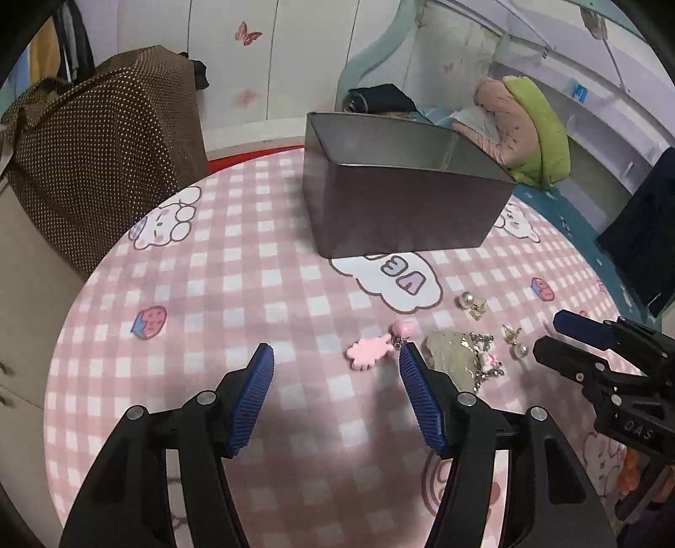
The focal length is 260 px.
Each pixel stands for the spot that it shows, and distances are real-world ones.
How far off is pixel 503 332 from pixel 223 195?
0.245 m

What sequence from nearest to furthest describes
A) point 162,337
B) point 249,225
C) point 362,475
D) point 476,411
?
point 476,411 < point 362,475 < point 162,337 < point 249,225

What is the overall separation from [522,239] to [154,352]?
1.083 ft

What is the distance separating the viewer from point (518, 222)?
245 millimetres

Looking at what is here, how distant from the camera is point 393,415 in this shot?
11.6cm

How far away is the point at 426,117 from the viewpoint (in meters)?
1.353

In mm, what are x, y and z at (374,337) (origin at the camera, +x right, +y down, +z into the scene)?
(20, 31, 142)

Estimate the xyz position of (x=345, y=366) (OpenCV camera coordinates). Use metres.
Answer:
(0.004, 0.044, 0.130)

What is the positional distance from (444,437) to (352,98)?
55.87 inches

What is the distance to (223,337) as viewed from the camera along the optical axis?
13.0cm

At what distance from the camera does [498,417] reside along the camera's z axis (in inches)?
2.47

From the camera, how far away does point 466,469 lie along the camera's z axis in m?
0.045

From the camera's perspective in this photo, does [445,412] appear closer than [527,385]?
Yes

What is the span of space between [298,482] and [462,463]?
0.261 feet

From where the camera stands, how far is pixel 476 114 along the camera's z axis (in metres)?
1.090

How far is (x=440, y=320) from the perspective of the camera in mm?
154

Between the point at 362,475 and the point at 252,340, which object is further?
the point at 252,340
